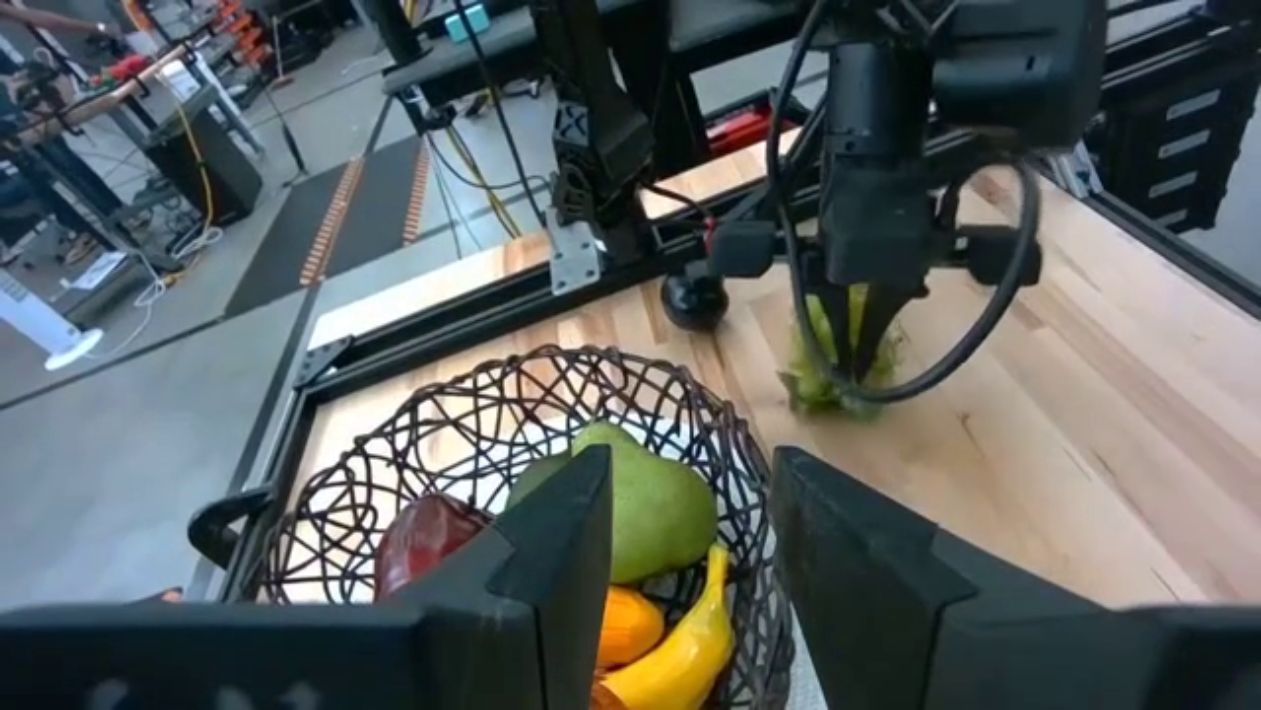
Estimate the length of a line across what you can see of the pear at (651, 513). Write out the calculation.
Actual span ≈ 8.7 cm
Opposite edges: (611, 425), (677, 568)
Apparent span = √((677 - 611)² + (568 - 425)²) = 157 px
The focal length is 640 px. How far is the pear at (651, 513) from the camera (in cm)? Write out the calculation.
Depth = focal length × actual span / apparent span = 640 × 8.7 / 157 = 35.5 cm
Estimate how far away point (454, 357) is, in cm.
62.5
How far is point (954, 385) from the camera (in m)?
0.418
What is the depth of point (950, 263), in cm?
35.7
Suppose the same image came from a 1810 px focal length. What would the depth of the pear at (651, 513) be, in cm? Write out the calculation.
Depth = focal length × actual span / apparent span = 1810 × 8.7 / 157 = 100.3 cm
